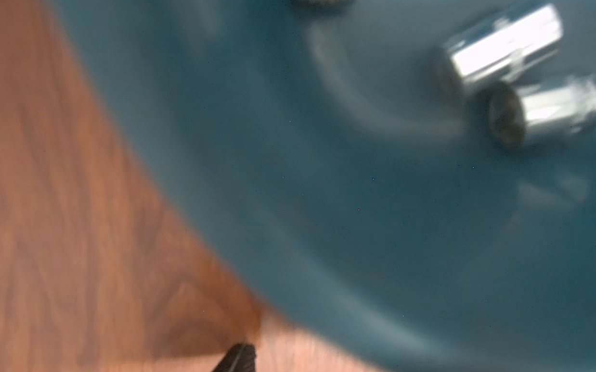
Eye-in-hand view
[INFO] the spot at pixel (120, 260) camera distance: 4 inches
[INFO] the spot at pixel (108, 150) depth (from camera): 4 inches
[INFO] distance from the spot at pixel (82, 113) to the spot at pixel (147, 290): 2 inches
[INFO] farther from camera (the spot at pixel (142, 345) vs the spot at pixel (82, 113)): The spot at pixel (142, 345)
